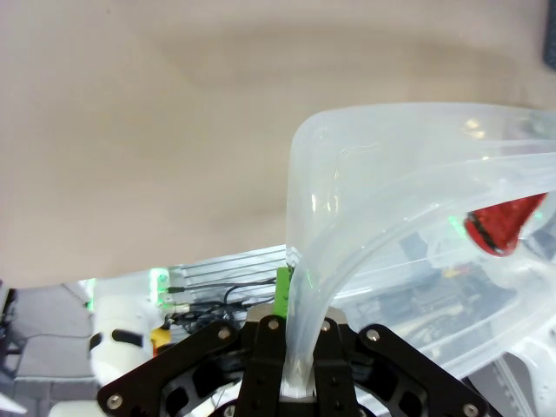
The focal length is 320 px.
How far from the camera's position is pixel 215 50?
0.26 meters

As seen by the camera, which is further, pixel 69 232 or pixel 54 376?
pixel 54 376

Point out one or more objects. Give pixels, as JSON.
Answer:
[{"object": "red can", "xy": [503, 227]}]

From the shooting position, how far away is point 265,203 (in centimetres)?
39.7

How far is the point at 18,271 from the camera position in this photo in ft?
1.21

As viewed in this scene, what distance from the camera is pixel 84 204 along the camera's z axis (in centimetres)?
33.1

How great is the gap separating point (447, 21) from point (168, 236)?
44.0 centimetres

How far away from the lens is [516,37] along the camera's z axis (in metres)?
0.30

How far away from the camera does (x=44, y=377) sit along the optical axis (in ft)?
7.66

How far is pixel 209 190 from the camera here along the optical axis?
1.197 feet

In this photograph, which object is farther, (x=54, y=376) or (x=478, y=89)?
(x=54, y=376)

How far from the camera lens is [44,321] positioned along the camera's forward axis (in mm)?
1773

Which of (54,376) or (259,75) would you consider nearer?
(259,75)

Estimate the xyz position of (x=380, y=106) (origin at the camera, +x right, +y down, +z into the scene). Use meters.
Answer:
(0.118, -0.123, 0.336)

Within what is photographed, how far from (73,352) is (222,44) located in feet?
9.29

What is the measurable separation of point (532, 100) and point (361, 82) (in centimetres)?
34.2

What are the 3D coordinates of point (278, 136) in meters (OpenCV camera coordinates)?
(0.000, -0.084, 0.340)

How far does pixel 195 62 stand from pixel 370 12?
7.13 inches
